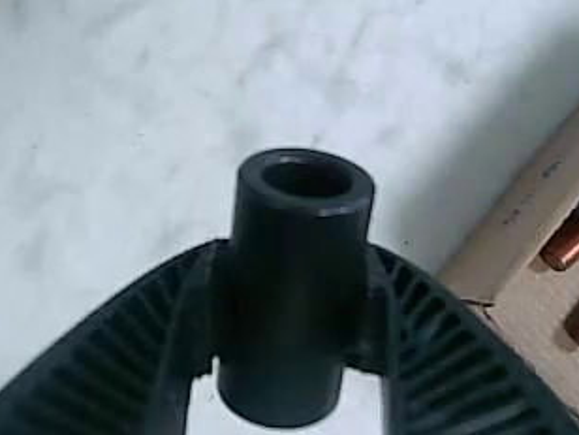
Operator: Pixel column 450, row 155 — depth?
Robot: 30.3 cm
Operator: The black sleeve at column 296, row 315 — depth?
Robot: 12.5 cm
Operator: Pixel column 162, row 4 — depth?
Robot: 28.4 cm
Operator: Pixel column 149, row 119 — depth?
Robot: 27.8 cm
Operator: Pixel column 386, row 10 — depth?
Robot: 30.4 cm
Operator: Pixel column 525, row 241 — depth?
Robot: 25.3 cm
